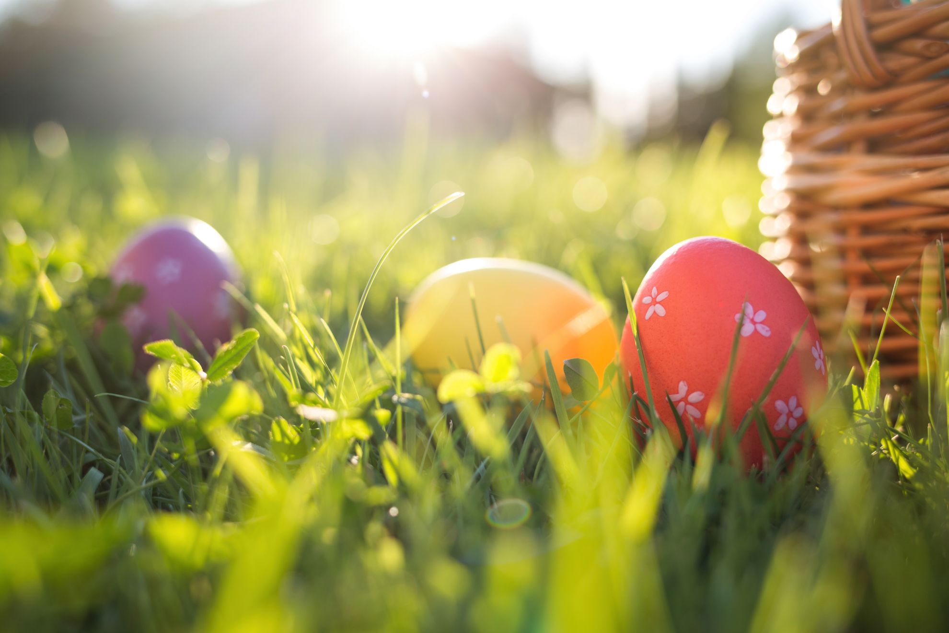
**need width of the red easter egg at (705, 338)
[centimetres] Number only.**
3.9

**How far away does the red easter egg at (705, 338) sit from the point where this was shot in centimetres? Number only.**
17.3

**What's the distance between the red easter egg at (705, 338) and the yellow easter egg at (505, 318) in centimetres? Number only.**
6.1

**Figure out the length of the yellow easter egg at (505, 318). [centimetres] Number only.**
5.6

